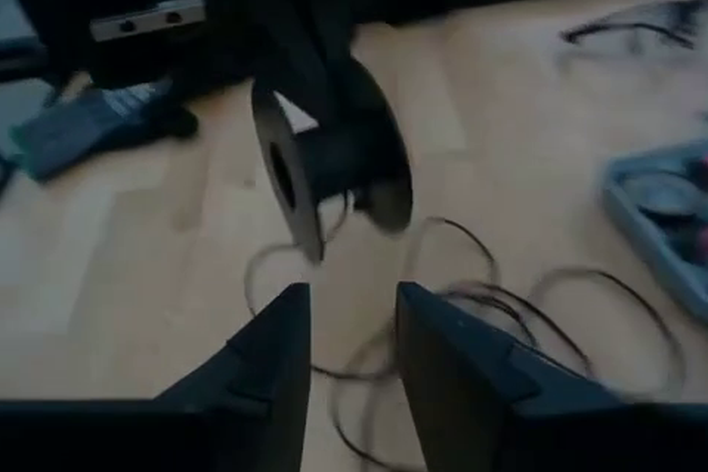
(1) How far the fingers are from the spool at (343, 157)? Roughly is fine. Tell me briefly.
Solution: Around 3 inches, I'd say.
